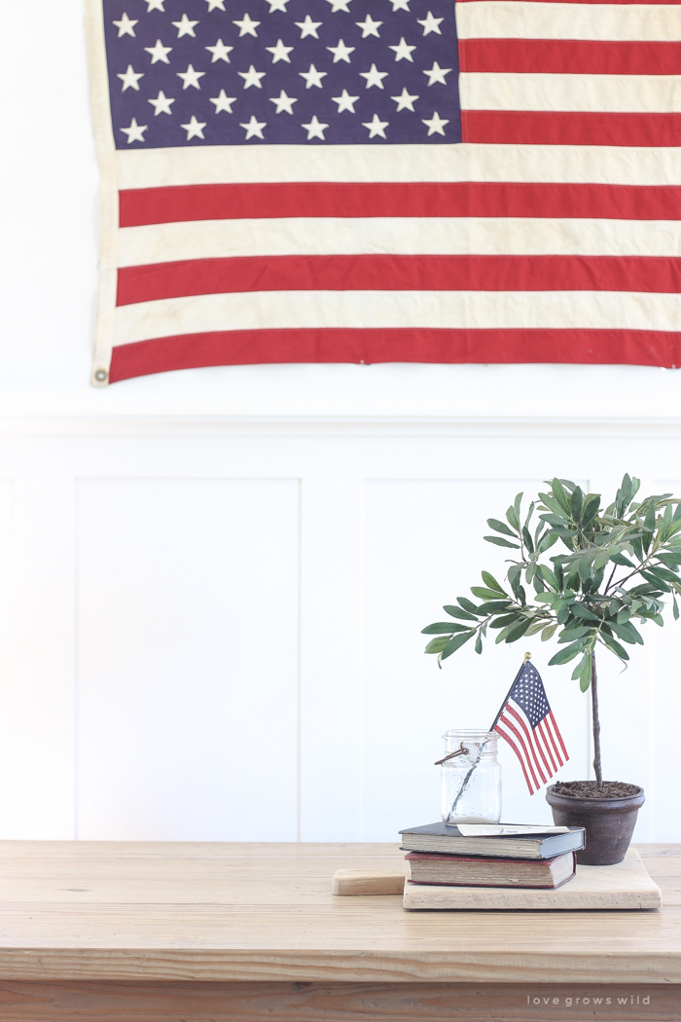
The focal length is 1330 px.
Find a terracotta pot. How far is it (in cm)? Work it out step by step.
Position in the image: (598, 823)
Endpoints: (546, 800), (630, 837)
Apparent size = √((630 - 546)² + (837 - 800)²) = 92 px
Real size ≈ 12.2 cm
Distance = focal length × real size / apparent size = 1330 × 12.2 / 92 = 176.4 cm
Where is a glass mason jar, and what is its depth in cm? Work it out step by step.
Position in the image: (471, 779)
Endpoints: (471, 822), (472, 731)
Apparent size = √((472 - 471)² + (822 - 731)²) = 91 px
Real size ≈ 12.2 cm
Distance = focal length × real size / apparent size = 1330 × 12.2 / 91 = 178.3 cm
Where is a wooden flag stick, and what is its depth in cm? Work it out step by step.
Position in the image: (491, 729)
Endpoints: (450, 811), (528, 653)
Apparent size = √((528 - 450)² + (811 - 653)²) = 176 px
Real size ≈ 23.4 cm
Distance = focal length × real size / apparent size = 1330 × 23.4 / 176 = 176.8 cm
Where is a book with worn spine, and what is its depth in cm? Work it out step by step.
Position in the image: (490, 870)
Endpoints: (411, 867), (574, 872)
Apparent size = √((574 - 411)² + (872 - 867)²) = 163 px
Real size ≈ 20.8 cm
Distance = focal length × real size / apparent size = 1330 × 20.8 / 163 = 169.7 cm
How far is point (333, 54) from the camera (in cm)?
229.9
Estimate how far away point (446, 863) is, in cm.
170.5
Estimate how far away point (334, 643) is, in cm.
230.9
